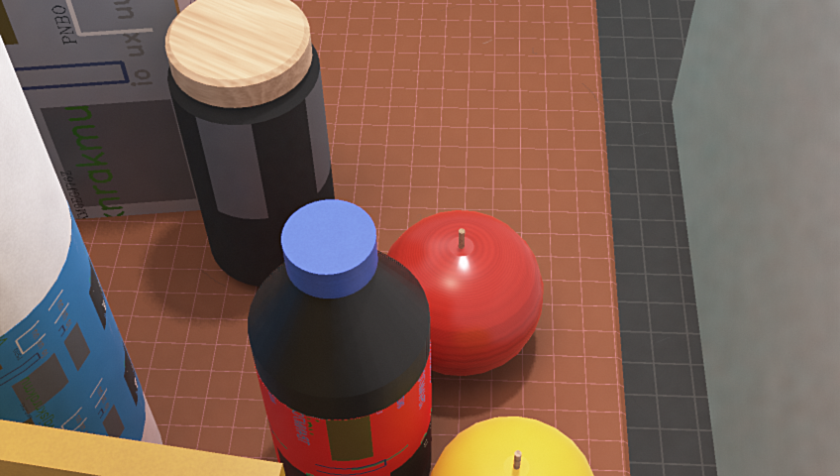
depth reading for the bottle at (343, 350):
37 centimeters
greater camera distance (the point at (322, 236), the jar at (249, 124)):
the jar at (249, 124)
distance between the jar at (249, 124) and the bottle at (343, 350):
12 centimeters
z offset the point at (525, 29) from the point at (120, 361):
23 centimeters
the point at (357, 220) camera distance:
36 centimeters
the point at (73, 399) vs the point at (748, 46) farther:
the point at (748, 46)
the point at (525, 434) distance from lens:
42 centimeters
